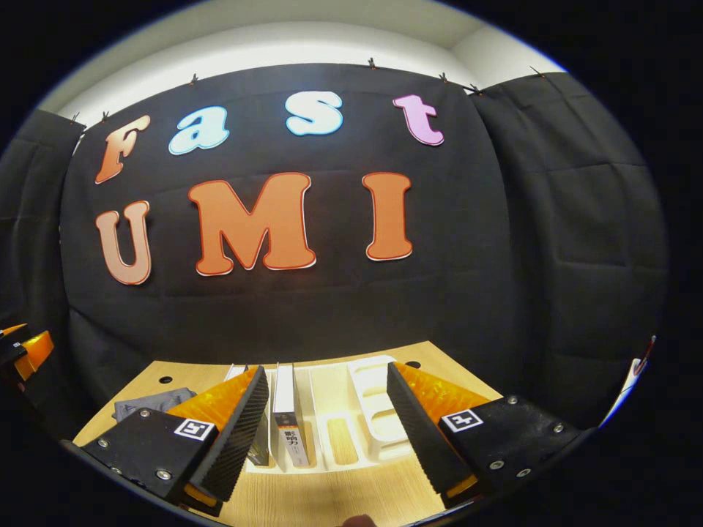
**Question:** From the camera, how far is the surface at column 427, row 318?
**Answer:** It's roughly 86.7 cm from the lens.

**Question:** dist the surface at column 410, row 209 to the surface at column 315, row 222?
**Answer:** Approximately 33.1 cm.

**Question:** Is the surface at column 482, row 140 at a shallower depth than the surface at column 315, row 222? Answer yes or no.
**Answer:** no

**Question:** how far away is the surface at column 166, row 361 from the camera in this shot
**Answer:** It's roughly 68.6 cm from the lens.

